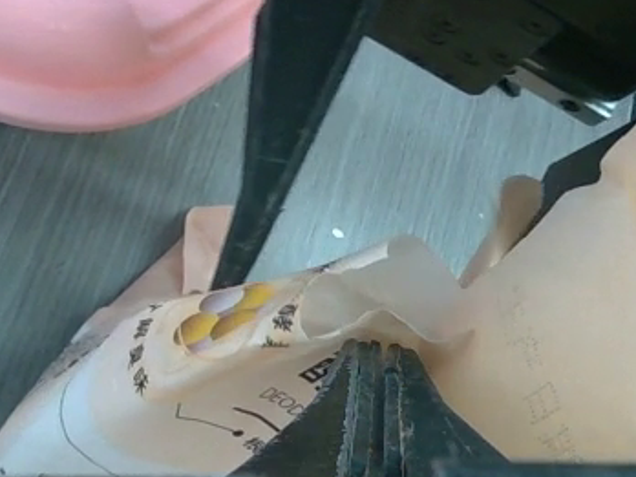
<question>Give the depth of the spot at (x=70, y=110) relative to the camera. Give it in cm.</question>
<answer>approximately 22.7 cm</answer>
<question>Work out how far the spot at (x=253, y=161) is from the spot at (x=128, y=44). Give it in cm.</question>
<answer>approximately 10.1 cm</answer>
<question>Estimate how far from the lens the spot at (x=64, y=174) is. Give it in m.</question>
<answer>approximately 0.306 m</answer>
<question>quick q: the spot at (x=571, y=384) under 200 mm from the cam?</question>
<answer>yep</answer>
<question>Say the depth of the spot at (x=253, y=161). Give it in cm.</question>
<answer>approximately 14.4 cm</answer>
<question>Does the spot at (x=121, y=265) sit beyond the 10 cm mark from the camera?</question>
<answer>yep</answer>
